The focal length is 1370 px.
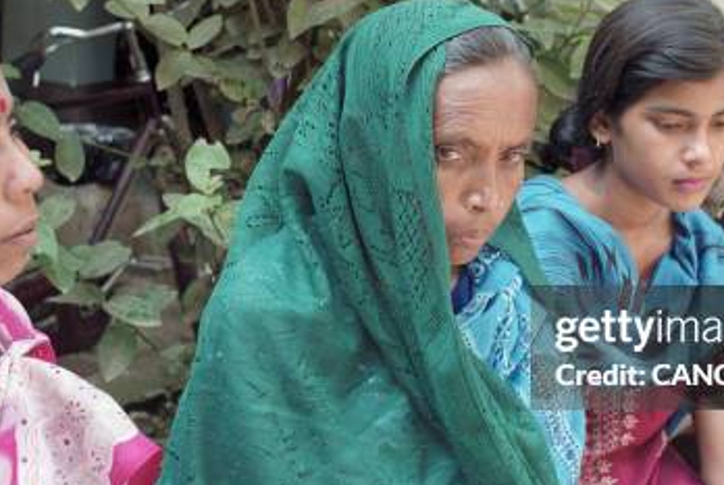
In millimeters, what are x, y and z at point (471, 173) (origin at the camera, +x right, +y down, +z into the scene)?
(138, -87, 1717)

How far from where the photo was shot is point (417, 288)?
63.9 inches

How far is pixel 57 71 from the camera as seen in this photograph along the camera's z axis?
5.08m

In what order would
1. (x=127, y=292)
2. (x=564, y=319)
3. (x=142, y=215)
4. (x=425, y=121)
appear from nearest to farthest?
(x=425, y=121), (x=564, y=319), (x=127, y=292), (x=142, y=215)

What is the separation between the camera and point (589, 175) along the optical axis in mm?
2248

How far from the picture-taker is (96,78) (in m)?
5.09

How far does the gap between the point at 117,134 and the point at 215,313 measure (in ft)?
7.34

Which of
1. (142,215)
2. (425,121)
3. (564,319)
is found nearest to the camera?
(425,121)

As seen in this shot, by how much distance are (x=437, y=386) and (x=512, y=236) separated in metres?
0.37

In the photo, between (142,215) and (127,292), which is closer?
(127,292)

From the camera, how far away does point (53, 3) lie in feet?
15.9

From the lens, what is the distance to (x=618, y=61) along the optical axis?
6.99ft

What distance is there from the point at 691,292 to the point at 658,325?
3.4 inches

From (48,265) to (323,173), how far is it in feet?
2.78

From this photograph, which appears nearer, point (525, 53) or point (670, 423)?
point (525, 53)

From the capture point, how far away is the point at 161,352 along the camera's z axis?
2848 millimetres

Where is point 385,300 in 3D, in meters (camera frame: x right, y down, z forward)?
(0.03, 0.07, 1.66)

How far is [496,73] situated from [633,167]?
0.49 meters

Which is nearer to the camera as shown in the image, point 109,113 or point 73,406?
point 73,406

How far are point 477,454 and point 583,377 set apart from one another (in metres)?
0.44

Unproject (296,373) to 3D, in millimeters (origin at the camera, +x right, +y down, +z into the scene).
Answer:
(-77, 155, 1625)

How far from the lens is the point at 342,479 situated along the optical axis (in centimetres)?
164

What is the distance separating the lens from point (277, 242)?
1.69 metres
